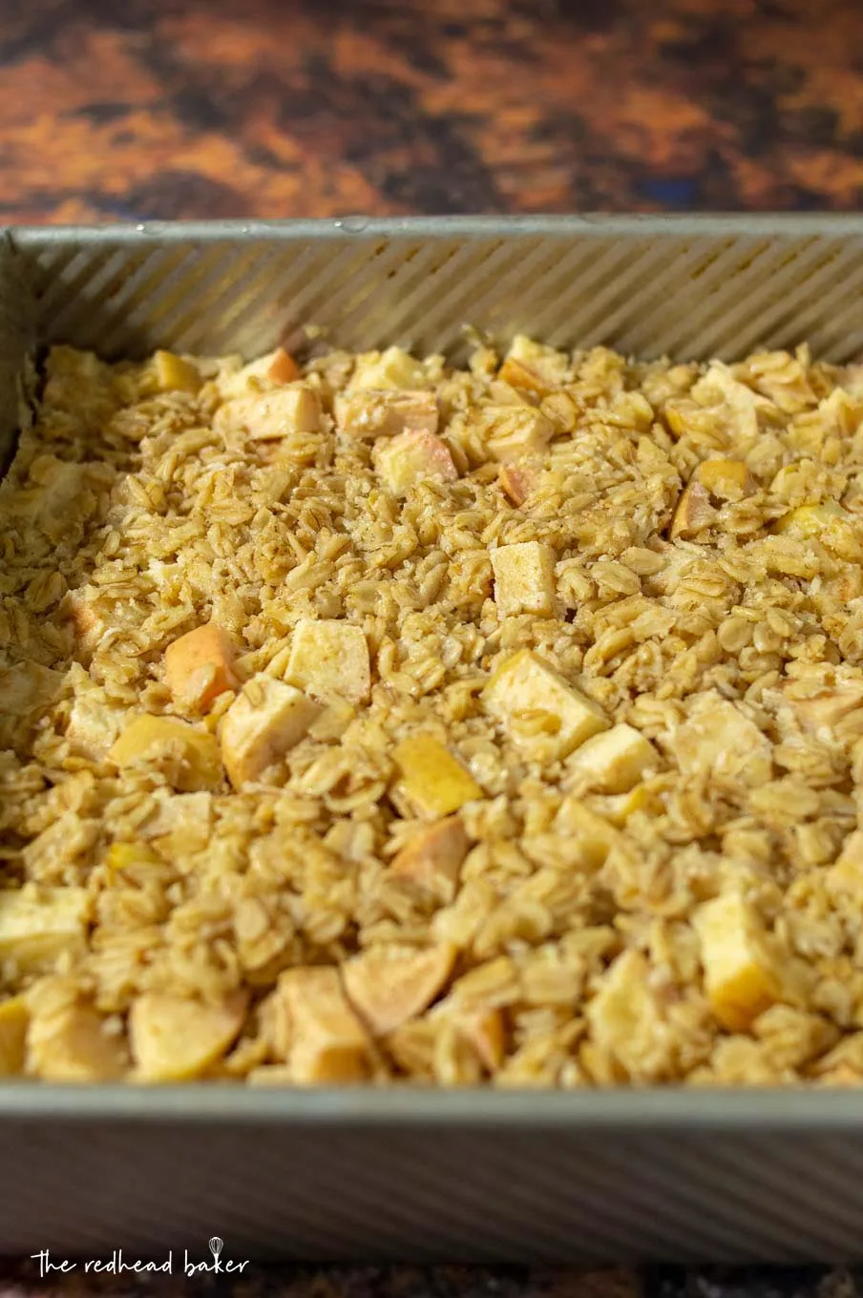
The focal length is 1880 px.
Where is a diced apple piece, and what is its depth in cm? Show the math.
Position in the image: (736, 961)
Opposite edges: (723, 894), (749, 1026)
Size in the image = sqrt((749 - 723)**2 + (1026 - 894)**2) = 135 px
Actual size ~ 1.8 cm
Distance = focal length * actual size / size in the image = 1880 * 1.8 / 135 = 25.1 cm
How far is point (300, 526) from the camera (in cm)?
31.9
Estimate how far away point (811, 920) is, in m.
0.26
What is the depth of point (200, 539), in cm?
32.1
